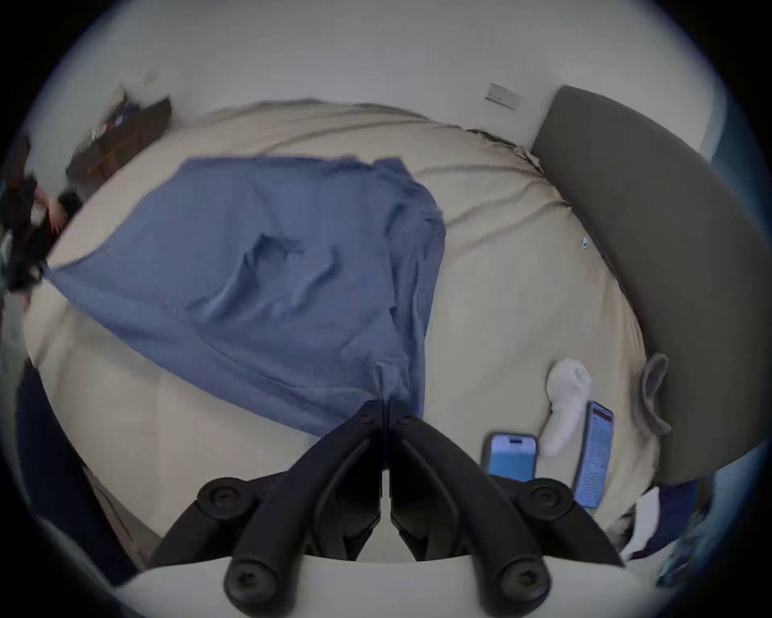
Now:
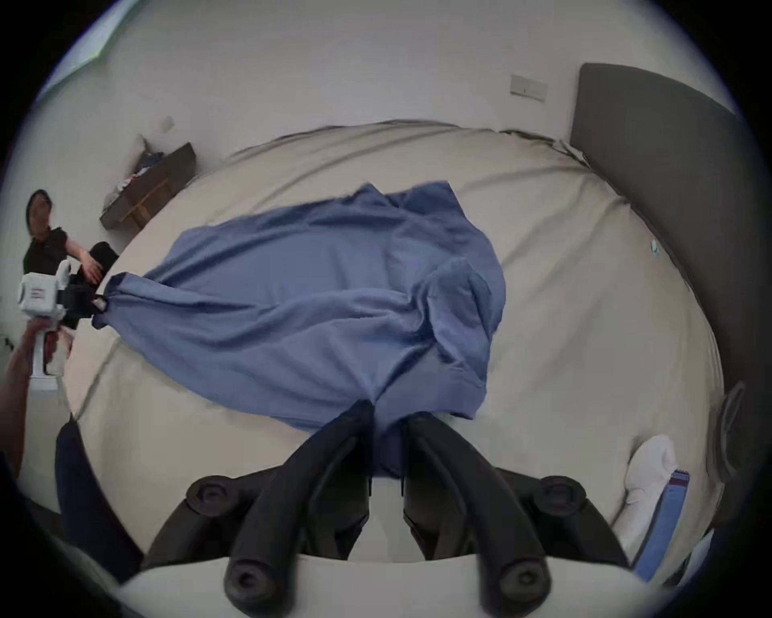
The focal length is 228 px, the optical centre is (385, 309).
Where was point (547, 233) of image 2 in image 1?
[486, 212]
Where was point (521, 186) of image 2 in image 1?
[473, 176]
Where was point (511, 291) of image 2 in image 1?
[451, 244]
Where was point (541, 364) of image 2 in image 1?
[472, 292]
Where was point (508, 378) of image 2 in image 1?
[447, 297]
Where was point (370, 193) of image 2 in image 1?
[350, 162]
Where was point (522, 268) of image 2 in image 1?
[462, 231]
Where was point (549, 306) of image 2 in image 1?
[480, 258]
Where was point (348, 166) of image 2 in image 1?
[327, 139]
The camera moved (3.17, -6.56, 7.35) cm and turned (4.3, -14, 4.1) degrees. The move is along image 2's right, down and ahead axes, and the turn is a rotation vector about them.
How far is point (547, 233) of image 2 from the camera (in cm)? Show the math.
In image 1: (486, 212)
Lens distortion: too large to triangulate
Depth ≈ 28.9 cm
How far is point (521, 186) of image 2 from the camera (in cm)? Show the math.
In image 1: (473, 176)
Lens distortion: too large to triangulate
Depth ≈ 38.3 cm
